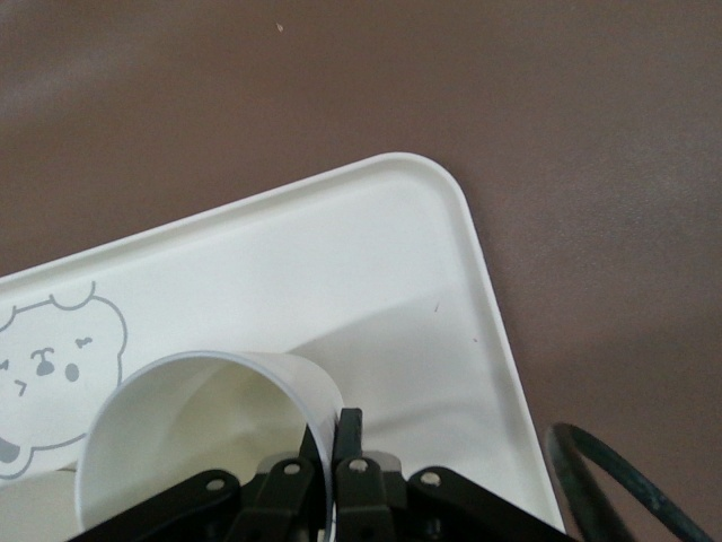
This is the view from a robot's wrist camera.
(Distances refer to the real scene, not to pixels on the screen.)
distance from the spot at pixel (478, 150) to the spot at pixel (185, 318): 0.168 metres
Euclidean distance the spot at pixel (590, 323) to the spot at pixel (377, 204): 0.112 metres
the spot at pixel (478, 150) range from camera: 0.209 metres
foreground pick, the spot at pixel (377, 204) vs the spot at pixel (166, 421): the spot at pixel (166, 421)
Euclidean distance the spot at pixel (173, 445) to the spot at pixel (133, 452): 0.019 metres
